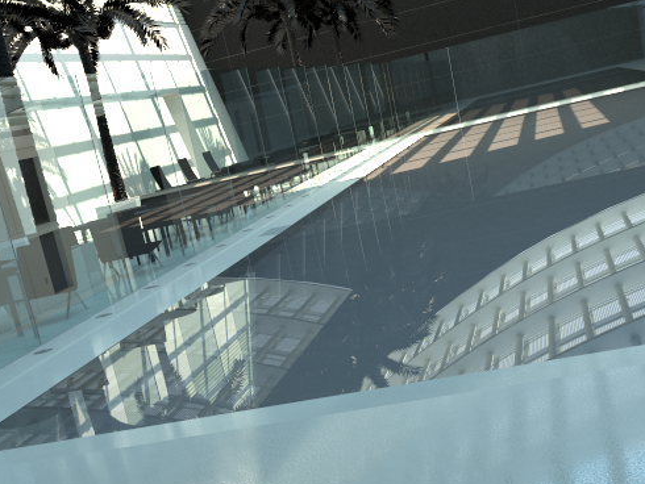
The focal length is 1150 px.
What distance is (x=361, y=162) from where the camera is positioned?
32.5 metres

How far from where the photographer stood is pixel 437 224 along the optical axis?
1469cm

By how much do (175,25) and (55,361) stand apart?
34455mm

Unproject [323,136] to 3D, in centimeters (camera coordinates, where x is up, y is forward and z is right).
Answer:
(247, 2861, 0)

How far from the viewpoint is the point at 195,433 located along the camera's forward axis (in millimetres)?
6740

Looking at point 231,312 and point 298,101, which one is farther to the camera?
point 298,101

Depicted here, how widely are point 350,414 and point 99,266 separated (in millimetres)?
7723

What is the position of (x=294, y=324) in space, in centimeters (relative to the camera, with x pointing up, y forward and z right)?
(-70, 985, -24)

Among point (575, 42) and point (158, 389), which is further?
point (575, 42)

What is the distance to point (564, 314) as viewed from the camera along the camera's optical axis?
7895mm

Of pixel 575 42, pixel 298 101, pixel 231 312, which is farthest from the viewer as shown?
pixel 575 42

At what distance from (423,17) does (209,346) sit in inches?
1397

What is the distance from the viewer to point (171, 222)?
16.4 metres

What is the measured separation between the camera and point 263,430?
20.9 ft

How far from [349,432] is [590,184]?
9933mm

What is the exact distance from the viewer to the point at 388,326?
8.82m

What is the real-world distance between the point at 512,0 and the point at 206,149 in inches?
1053

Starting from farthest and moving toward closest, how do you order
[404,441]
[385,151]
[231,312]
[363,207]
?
[385,151] > [363,207] > [231,312] > [404,441]

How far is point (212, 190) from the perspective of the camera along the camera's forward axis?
18635mm

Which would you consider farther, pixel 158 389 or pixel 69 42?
pixel 69 42

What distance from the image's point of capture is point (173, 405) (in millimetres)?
7719

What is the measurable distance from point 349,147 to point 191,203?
14925 mm

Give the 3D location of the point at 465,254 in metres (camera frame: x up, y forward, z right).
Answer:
(-0.14, 11.65, 1.41)
